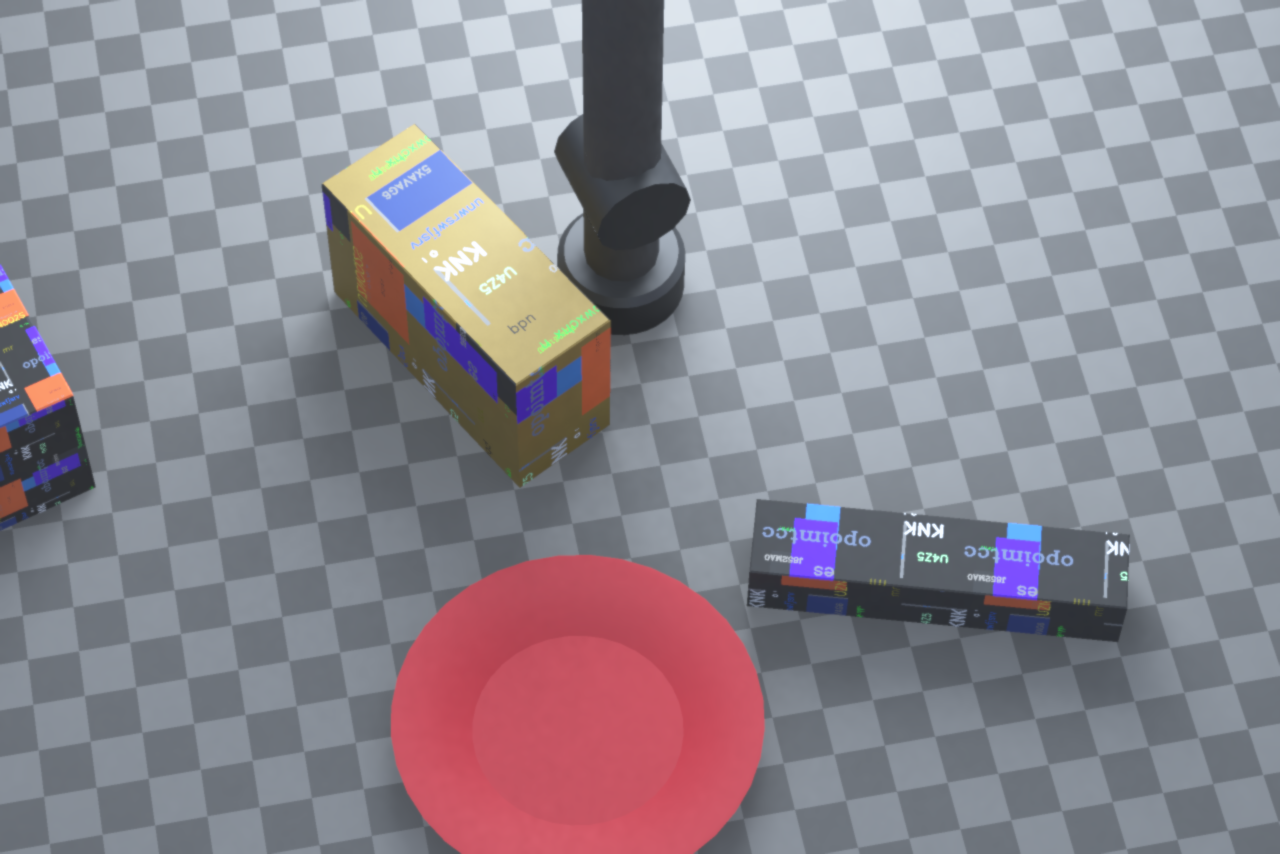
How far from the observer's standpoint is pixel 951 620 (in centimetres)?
178.7

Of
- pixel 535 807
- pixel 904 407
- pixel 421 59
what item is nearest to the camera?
pixel 535 807

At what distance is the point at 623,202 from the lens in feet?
5.845

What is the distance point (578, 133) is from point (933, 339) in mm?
239

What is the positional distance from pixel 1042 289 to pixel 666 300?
0.214 meters

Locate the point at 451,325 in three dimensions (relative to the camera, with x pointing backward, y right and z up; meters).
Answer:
(-1.773, -0.098, 0.053)

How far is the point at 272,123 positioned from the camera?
1962mm

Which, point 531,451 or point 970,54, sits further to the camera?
point 970,54

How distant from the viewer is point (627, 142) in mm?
1756

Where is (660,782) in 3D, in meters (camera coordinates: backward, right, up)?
(-1.739, 0.010, -0.182)

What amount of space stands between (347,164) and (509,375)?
25.4 cm

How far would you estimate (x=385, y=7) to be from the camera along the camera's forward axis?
2007 millimetres

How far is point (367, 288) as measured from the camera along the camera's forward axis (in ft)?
6.067

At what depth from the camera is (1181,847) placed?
1.728 metres

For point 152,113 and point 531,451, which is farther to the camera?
point 152,113

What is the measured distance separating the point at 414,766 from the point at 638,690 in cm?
12.5

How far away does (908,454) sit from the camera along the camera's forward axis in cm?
184.9
